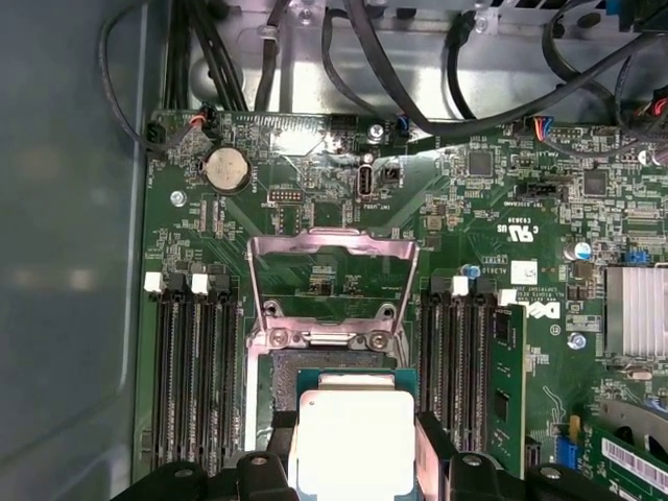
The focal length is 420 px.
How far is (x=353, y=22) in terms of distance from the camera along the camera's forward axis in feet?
0.457

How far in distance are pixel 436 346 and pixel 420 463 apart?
0.067 m

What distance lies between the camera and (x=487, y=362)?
19.3cm

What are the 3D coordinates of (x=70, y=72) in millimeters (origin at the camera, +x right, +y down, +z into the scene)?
(-90, -63, 141)

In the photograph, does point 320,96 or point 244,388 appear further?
point 320,96

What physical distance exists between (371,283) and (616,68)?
0.163 metres

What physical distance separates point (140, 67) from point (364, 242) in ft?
0.439

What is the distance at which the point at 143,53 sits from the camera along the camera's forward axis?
0.195 metres

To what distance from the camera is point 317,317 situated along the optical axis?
0.197 meters

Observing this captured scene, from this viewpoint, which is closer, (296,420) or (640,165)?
(296,420)

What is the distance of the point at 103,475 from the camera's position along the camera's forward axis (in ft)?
0.579

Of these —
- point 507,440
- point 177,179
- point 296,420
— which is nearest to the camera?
point 296,420

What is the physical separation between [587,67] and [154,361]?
0.880 feet

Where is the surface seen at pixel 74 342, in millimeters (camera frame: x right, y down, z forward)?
(-94, 32, 150)

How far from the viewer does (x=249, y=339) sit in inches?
7.65

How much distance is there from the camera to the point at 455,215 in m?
0.202

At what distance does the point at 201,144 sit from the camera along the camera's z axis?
7.88 inches
